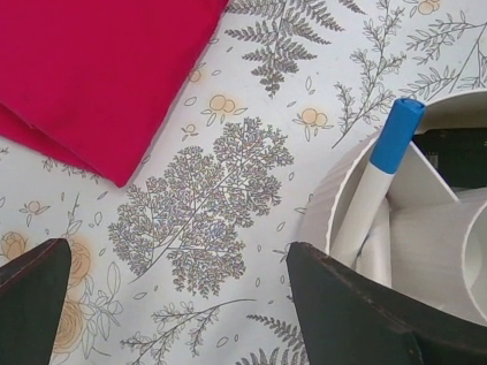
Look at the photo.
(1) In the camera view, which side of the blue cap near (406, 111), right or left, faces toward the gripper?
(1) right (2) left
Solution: 2
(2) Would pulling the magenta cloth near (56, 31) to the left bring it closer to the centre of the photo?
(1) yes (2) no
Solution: 2
